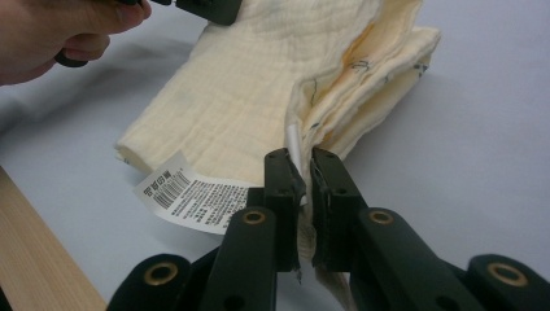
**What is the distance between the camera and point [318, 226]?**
Point [318, 226] sits about 8.1 cm away.

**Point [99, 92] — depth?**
Close to 24.1 cm.

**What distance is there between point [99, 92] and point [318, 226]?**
Just about 24.1 cm.

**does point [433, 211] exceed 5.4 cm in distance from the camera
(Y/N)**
Y

